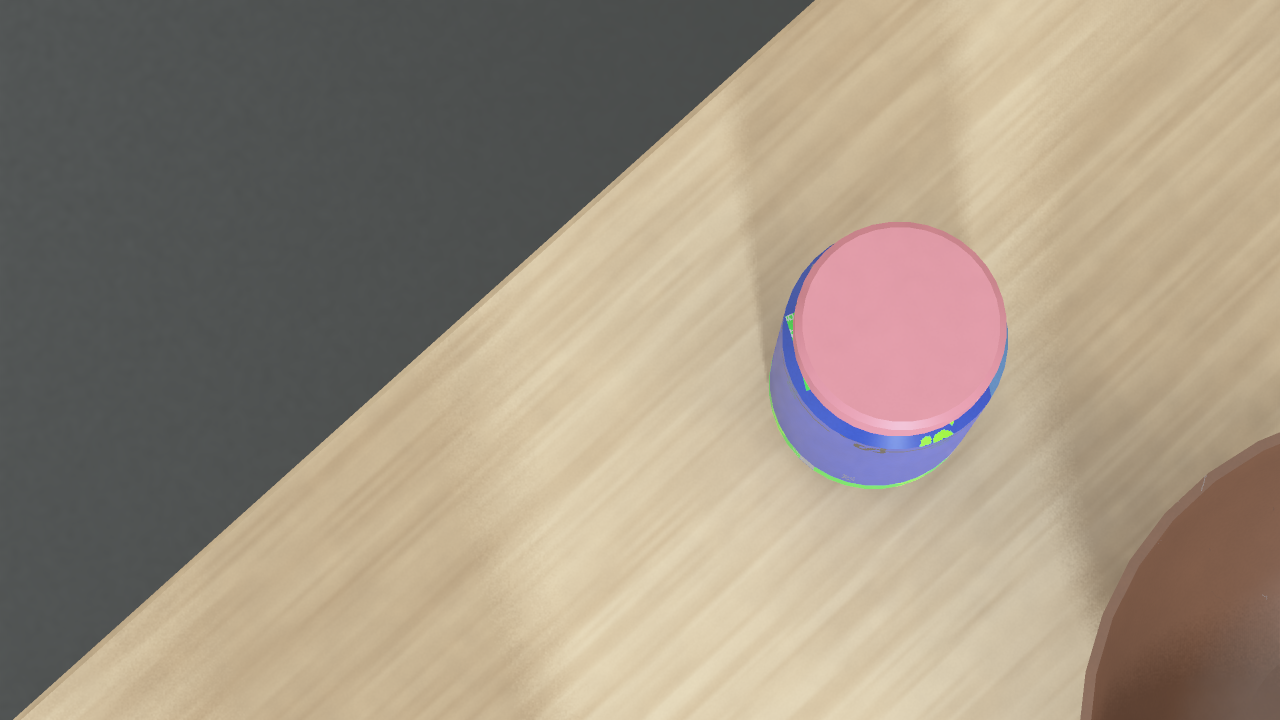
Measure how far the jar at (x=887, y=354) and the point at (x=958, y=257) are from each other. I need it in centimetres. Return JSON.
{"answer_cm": 3.3}
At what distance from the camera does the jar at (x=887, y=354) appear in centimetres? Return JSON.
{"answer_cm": 87.2}
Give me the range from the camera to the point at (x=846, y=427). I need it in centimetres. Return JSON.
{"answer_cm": 88.7}
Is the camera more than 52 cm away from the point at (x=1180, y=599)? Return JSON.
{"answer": true}
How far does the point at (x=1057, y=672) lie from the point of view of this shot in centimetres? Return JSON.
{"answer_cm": 96.5}
